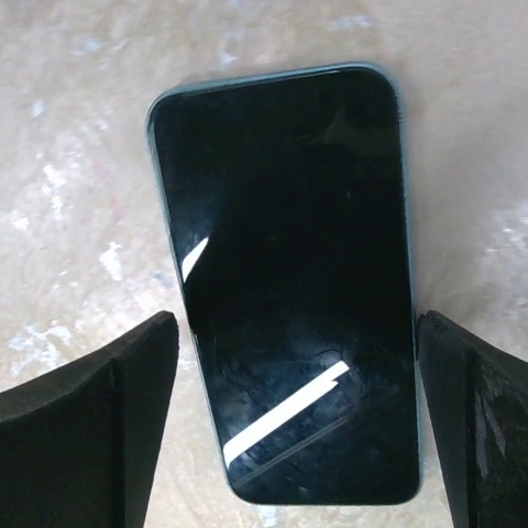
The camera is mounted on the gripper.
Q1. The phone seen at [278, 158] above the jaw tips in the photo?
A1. Yes.

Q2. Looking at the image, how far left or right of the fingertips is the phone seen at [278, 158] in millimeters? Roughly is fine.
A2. Probably 5 mm left.

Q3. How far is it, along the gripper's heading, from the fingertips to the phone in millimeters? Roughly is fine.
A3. 27 mm or so.

